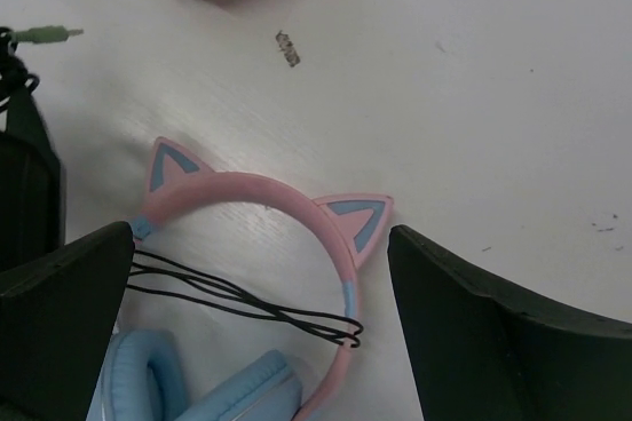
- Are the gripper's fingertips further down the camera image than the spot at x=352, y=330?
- No.
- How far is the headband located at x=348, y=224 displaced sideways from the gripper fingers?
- About 5.2 centimetres to the right, I think.
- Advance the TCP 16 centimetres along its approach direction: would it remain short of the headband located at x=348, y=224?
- No
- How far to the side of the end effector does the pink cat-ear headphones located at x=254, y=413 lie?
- It comes to 0.5 centimetres to the left.
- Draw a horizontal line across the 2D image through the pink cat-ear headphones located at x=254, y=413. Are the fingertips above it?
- Yes.
